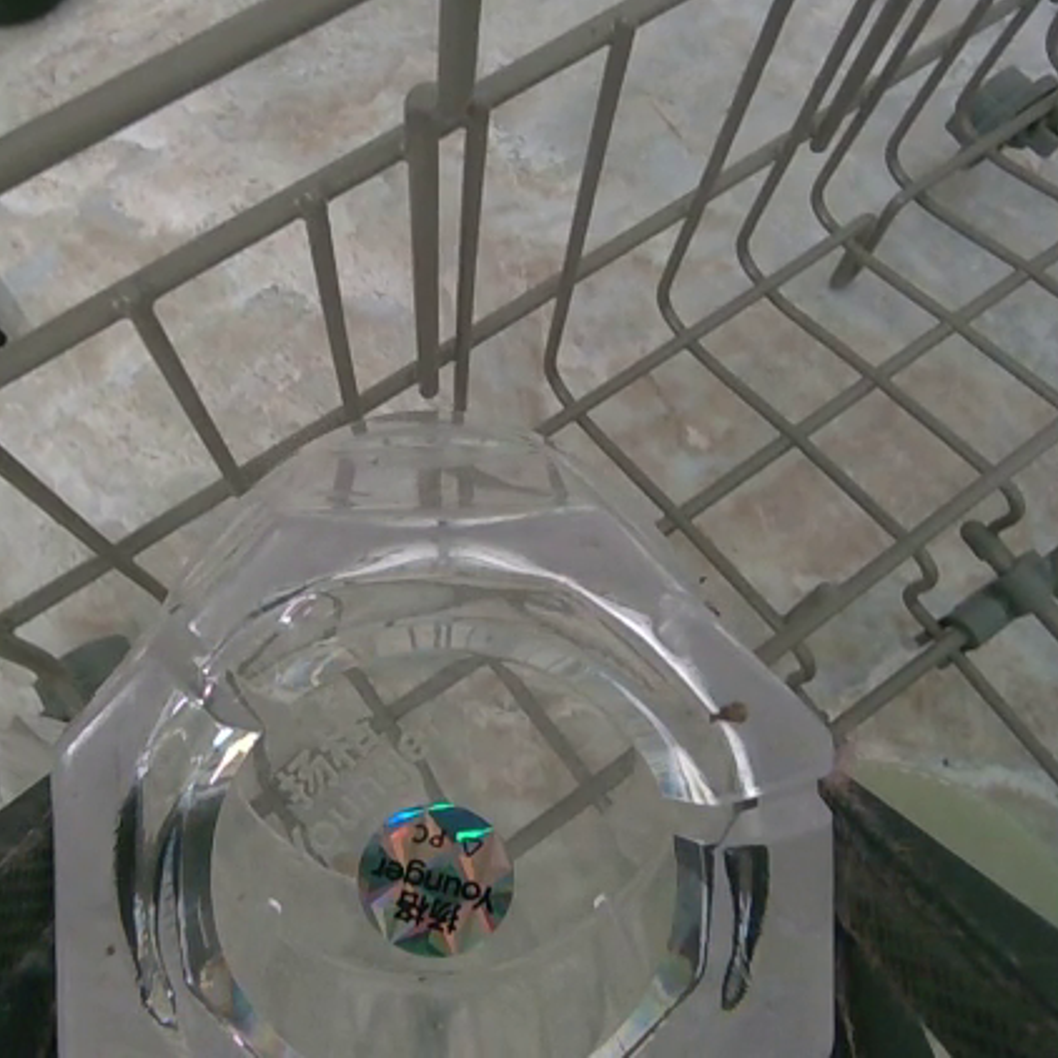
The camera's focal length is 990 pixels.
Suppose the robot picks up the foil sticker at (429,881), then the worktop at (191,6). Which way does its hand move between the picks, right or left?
left
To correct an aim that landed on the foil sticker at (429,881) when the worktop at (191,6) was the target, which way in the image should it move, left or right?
left
